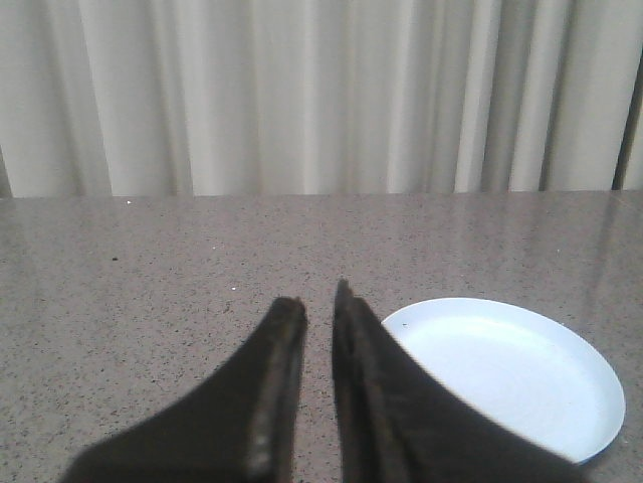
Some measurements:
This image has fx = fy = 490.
how far away is the plate at pixel [508, 373] from the surface at [521, 429]
Use cm.
5.7 cm.

In this photo, does the plate at pixel [508, 373] lie less than 80 cm from the point the shot was taken from?
Yes.

Which is nearest the camera out of the surface at [222, 28] and the surface at [43, 455]?
The surface at [43, 455].

